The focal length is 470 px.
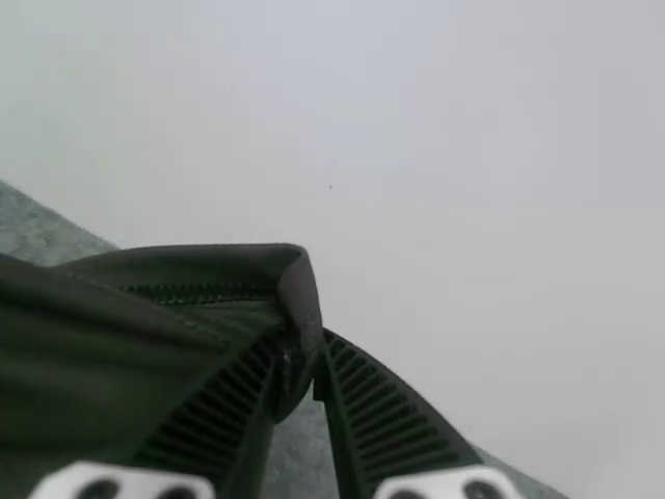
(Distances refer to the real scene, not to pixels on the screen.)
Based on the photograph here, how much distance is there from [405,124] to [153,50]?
0.13m

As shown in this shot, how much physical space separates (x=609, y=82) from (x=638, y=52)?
0.02 metres

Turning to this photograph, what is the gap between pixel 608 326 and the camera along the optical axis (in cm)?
33.6

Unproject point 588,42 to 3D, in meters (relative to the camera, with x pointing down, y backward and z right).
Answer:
(-0.099, -0.224, 0.118)

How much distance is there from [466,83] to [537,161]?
0.06 m

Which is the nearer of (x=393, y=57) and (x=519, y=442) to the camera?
(x=393, y=57)

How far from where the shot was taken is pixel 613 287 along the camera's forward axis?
0.31 meters

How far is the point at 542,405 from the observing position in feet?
1.31

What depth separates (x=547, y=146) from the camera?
0.26m

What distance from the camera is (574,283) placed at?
314 mm

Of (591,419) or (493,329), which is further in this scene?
(591,419)

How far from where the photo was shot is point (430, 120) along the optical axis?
25.2 centimetres

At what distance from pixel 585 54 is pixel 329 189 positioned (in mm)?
148

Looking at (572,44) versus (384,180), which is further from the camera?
(384,180)

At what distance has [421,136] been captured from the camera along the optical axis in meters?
0.26

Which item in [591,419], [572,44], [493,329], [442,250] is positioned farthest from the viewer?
[591,419]

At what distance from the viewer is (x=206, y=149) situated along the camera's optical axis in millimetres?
268

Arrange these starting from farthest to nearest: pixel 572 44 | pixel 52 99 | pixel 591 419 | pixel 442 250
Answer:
pixel 591 419, pixel 442 250, pixel 52 99, pixel 572 44

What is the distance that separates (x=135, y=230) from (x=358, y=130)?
16.1cm

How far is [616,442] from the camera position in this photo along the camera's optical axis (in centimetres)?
42.4

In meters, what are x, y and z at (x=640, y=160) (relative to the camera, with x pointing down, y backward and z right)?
(-0.049, -0.259, 0.164)

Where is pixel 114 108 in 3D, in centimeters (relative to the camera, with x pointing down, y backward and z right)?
(-7.7, -25.6, -12.4)

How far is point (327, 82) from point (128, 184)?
0.14 m
